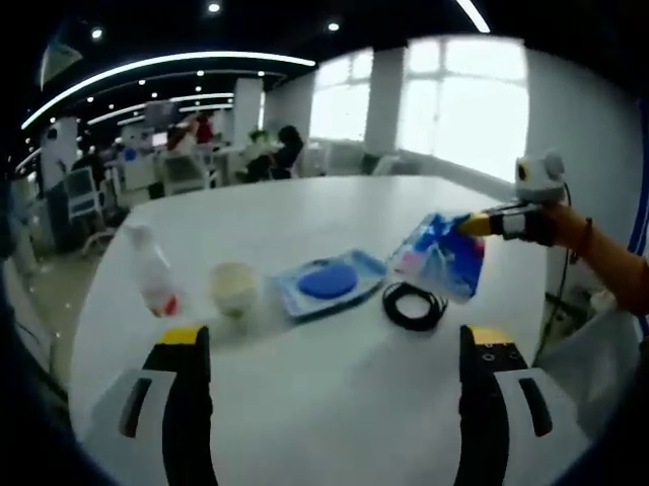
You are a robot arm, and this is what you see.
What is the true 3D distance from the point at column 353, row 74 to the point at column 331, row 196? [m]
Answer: ~3.413 meters
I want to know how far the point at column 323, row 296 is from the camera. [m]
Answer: ~0.338 meters
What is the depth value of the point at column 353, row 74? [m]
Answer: ~2.958 meters
